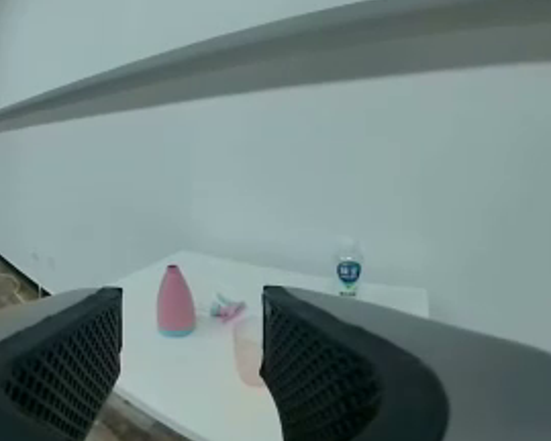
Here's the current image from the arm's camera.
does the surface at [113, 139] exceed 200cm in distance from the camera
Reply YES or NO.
NO.
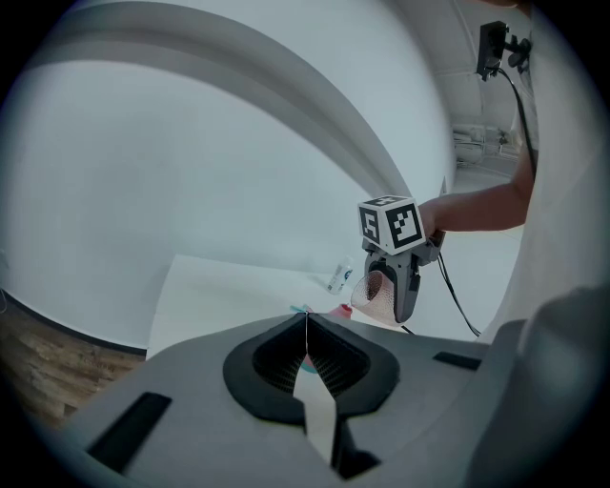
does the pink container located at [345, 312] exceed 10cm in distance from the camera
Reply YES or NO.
YES.
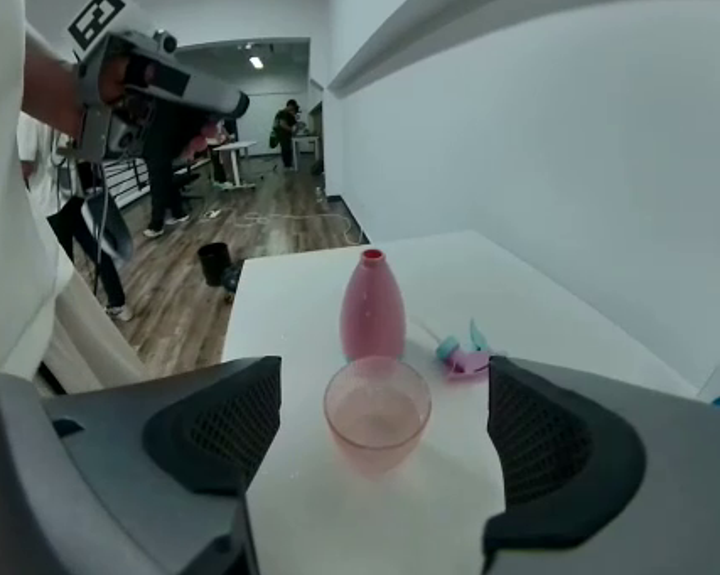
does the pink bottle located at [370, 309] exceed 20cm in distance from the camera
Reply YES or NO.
YES.
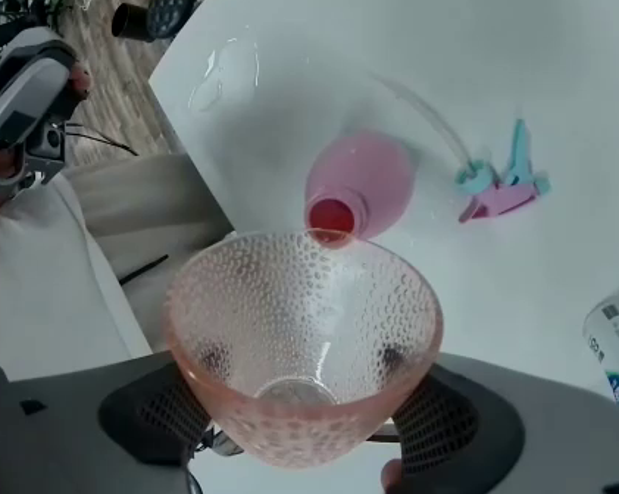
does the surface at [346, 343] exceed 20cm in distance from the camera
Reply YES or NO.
NO.
